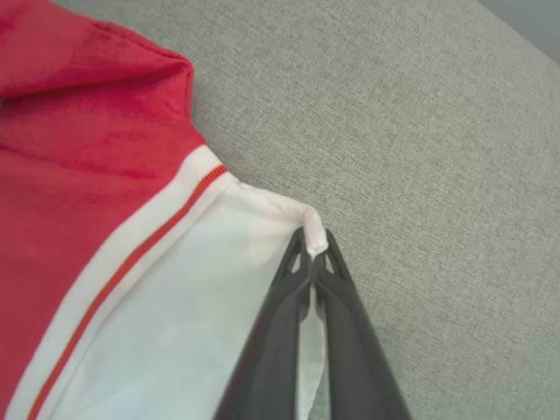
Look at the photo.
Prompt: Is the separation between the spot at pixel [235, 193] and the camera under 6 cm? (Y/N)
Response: N.

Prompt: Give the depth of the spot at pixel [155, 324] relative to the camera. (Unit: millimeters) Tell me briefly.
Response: The camera is separated from the spot at pixel [155, 324] by 128 mm.

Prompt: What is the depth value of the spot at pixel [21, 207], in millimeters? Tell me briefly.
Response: Looking through the camera, the spot at pixel [21, 207] is about 119 mm away.

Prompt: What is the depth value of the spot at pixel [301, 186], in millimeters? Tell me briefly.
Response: From where the picture was taken, the spot at pixel [301, 186] is about 148 mm away.

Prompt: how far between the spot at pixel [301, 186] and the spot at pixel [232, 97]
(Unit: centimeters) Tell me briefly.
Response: From the spot at pixel [301, 186] to the spot at pixel [232, 97] it is 5.7 cm.

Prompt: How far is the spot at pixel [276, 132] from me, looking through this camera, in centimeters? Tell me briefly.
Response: From the viewpoint of this photo, the spot at pixel [276, 132] is 14.9 cm away.

